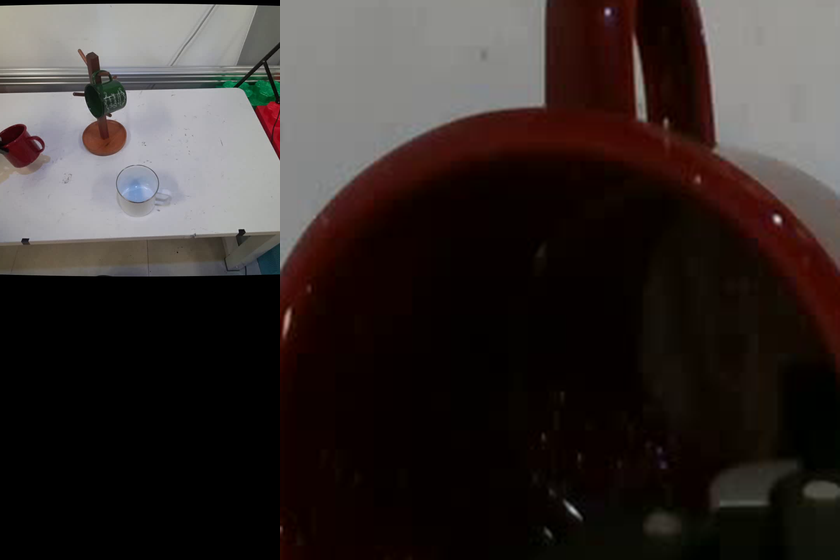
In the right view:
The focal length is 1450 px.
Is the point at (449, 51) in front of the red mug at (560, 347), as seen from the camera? No
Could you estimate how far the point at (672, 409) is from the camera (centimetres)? ~25.2 cm
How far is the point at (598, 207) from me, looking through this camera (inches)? ~9.7 in
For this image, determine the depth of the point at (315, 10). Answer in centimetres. ~36.9 cm
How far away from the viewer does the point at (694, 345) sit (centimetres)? ~24.9 cm
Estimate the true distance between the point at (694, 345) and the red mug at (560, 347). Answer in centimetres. ~2.3 cm
